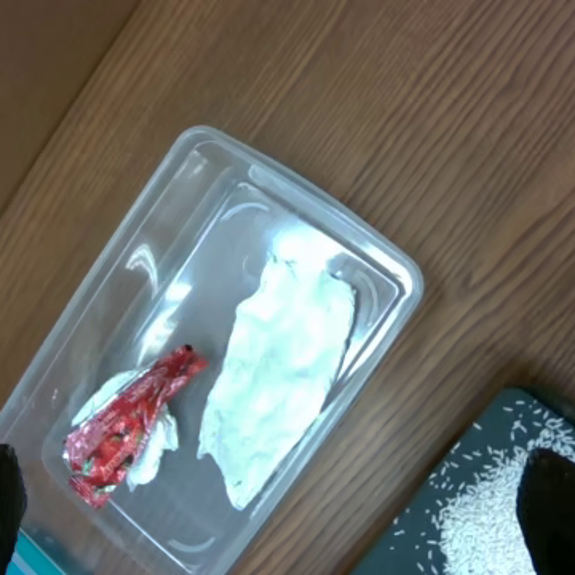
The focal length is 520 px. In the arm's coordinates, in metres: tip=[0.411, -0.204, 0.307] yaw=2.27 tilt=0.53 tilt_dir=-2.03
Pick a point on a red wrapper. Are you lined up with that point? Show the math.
Red wrapper: pixel (104, 446)
Spot straight below the gripper: (362, 352)
Offset right in the image: about -0.194 m
Offset up in the image: about -0.074 m
Image right, in the arm's axes = (cos(yaw), sin(yaw)) = (cos(2.27), sin(2.27)) = (-0.644, 0.765)
Image up, in the arm's axes = (-sin(yaw), cos(yaw)) = (-0.765, -0.644)
Move = offset right * image right + offset up * image up = -0.194 * (-0.644, 0.765) + (-0.074) * (-0.765, -0.644) = (0.182, -0.101) m
Target = tip + move = (0.411, -0.204) + (0.182, -0.101) = (0.593, -0.305) m
Length of the move = sqrt(0.182^2 + (-0.101)^2) = 0.208 m
Lined up (within 0.02 m)? 0.208 >= 0.02, so no
